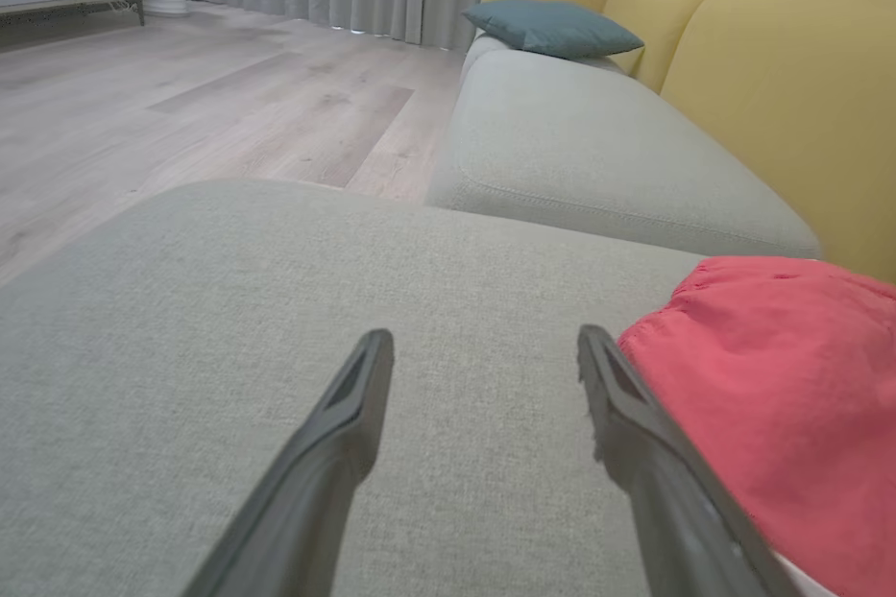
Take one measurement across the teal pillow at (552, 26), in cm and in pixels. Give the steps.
True size ≈ 64.2 cm
Endpoints: (467, 10), (643, 45)
Size in the image = √((643 - 467)² + (45 - 10)²) = 179 px
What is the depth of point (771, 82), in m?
0.908
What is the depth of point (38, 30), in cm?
195.2
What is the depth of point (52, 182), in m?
1.011
